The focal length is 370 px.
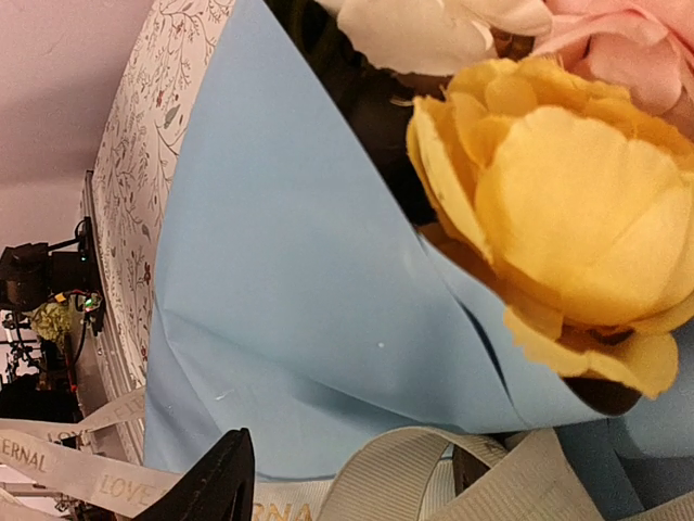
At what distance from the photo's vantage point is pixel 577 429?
0.079 meters

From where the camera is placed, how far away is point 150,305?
283 mm

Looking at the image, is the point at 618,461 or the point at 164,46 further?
the point at 164,46

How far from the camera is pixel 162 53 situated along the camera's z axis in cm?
31.0

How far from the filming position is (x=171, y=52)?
11.40 inches

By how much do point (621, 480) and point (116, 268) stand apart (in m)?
0.453

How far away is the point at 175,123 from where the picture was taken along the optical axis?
0.858 feet

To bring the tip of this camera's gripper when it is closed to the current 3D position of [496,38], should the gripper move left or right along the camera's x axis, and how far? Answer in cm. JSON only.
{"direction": "right", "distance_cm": 3.0}

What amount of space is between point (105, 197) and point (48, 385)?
3.200 meters

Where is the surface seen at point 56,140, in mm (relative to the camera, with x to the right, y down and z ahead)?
(-507, -204, 480)

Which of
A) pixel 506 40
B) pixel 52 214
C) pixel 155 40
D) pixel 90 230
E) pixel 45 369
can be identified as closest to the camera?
pixel 506 40

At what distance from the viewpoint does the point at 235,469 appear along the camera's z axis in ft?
0.272

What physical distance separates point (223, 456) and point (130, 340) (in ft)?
1.050

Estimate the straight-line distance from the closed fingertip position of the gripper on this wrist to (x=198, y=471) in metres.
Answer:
0.043

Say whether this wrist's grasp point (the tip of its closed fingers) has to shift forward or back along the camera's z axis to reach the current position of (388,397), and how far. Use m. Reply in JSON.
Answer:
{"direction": "back", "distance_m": 0.019}

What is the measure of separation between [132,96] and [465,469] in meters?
0.483

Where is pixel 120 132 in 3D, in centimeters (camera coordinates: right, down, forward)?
(-28.8, -15.9, 38.8)

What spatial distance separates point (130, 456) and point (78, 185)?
49.8 cm

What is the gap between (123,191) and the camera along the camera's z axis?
1.169ft

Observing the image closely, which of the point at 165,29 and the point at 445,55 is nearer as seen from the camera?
the point at 445,55

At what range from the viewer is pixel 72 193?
0.568 m

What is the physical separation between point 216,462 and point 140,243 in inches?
11.32

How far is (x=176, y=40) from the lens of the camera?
0.938ft

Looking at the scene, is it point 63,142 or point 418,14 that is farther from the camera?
point 63,142

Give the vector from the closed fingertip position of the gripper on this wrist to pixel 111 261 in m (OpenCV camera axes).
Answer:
(-0.288, -0.049, 0.290)

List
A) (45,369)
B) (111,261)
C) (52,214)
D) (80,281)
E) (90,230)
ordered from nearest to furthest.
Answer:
(111,261), (80,281), (90,230), (52,214), (45,369)

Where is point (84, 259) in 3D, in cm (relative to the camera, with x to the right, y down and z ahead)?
(-38.3, 0.2, 44.1)
